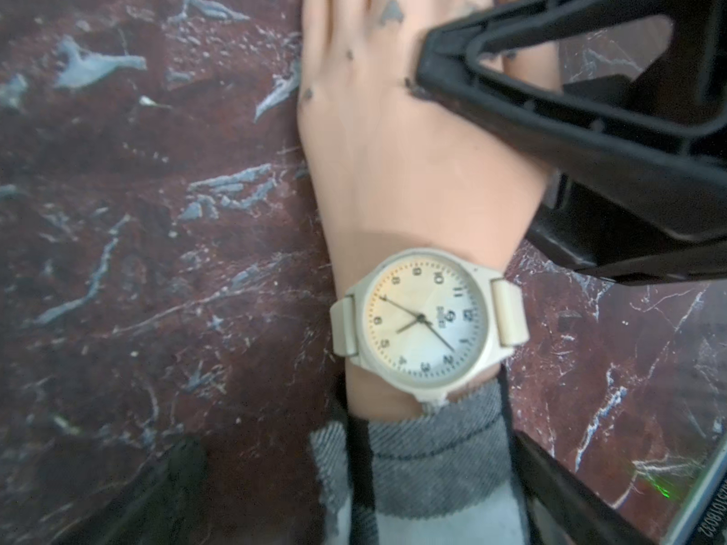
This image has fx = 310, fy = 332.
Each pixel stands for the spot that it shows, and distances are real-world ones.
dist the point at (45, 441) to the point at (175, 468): 4.1 centimeters
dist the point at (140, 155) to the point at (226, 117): 3.1 centimeters
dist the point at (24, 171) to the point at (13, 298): 3.5 centimeters
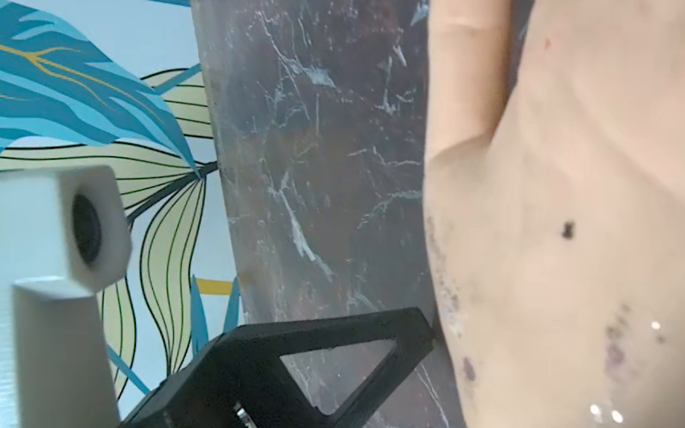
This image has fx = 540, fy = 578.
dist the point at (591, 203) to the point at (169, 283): 60.5 centimeters
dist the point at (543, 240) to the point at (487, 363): 2.4 centimeters
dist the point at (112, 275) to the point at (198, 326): 50.0 centimeters
